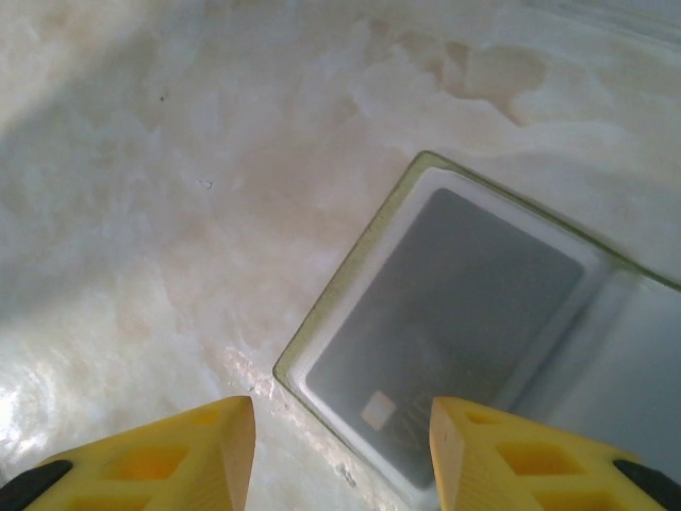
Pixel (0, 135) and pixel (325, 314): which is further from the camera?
pixel (0, 135)
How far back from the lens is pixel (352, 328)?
around 159 millimetres
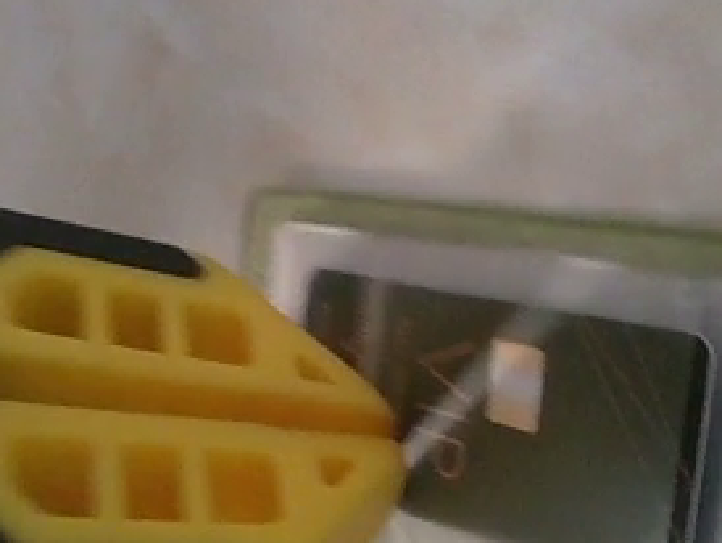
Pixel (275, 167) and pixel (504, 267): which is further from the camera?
pixel (275, 167)
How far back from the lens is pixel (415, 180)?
around 159 millimetres
